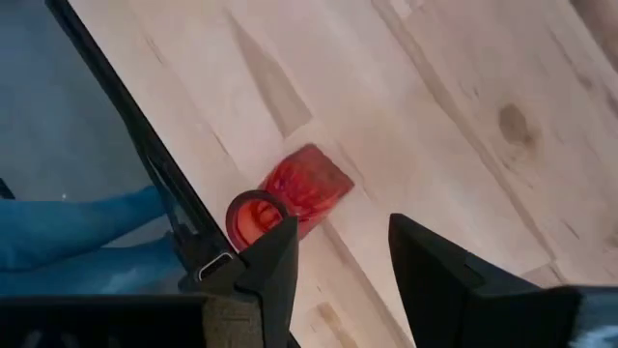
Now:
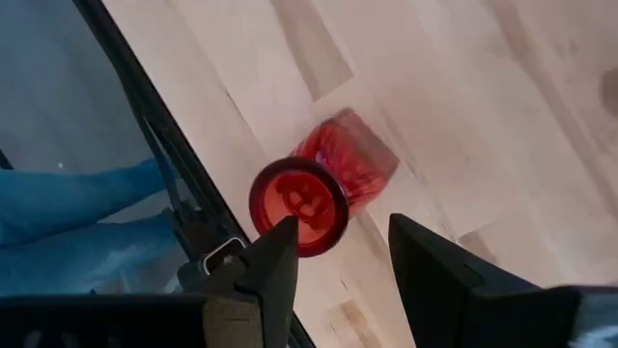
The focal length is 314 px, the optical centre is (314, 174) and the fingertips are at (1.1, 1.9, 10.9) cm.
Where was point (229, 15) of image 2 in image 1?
[212, 71]
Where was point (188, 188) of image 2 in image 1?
[186, 214]
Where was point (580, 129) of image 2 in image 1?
[489, 151]
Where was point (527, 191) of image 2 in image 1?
[457, 204]
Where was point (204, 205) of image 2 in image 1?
[200, 228]
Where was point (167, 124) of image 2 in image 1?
[166, 160]
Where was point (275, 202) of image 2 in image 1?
[247, 224]
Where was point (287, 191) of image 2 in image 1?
[253, 213]
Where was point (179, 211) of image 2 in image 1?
[177, 232]
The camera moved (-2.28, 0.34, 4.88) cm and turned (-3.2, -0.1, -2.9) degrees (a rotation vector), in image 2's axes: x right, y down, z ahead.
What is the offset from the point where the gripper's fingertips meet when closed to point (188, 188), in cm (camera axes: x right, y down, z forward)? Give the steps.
Same point in image 1: (186, 214)
Lens distortion: small
With the camera's turn undone = (186, 214) rotated by (3.2, 0.1, 2.9) degrees = (186, 190)
Disparity in x = 186 - 188 = -2 px, too small to triangulate
Depth by eye ~ 24.5 cm
Right of the camera = (x - centre x) * depth / focal length = (188 - 314) * 24.5 / 314 = -9.8 cm
Down from the camera = (y - centre y) * depth / focal length = (188 - 174) * 24.5 / 314 = 1.1 cm
From the fingertips = (right, down, depth) - fingertips = (-9.8, 1.1, 24.5) - (1.1, 1.9, 10.9) = (-10.9, -0.8, 13.6) cm
Between the fingers? no
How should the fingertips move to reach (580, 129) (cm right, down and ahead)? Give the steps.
Same point in image 1: (489, 151)
Lens distortion: small
With the camera's turn undone = (489, 151) rotated by (3.2, 0.1, 2.9) degrees = (492, 142)
Disparity in x = 492 - 580 = -88 px
Pixels from centre = 492 - 314 = 178 px
Depth = (focal length * move right - pixels from centre * move ahead) / disparity = (314 * (-2.28) - 178 * 4.88) / (-88) = (-715.92 - 868.64) / (-88) = -1584.56 / (-88) = 18.0 cm
Right of the camera ~ 15.5 cm
Down from the camera ~ -2.6 cm
From the fingertips = (right, down, depth) - fingertips = (15.5, -2.6, 18.0) - (1.1, 1.9, 10.9) = (14.4, -4.5, 7.1) cm
Between the fingers? no
